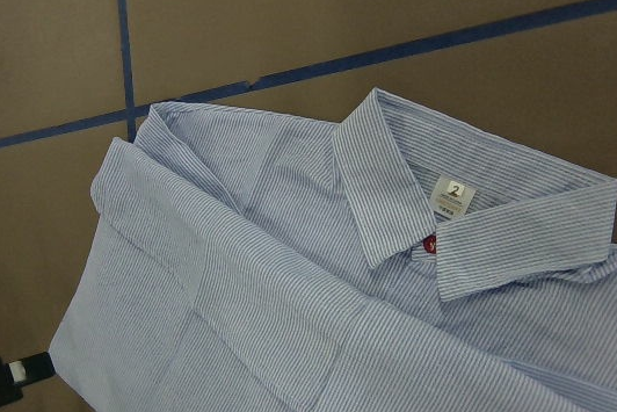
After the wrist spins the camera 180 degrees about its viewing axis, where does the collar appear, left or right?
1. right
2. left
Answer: 2
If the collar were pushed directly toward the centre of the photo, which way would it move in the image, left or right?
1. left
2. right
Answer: 1
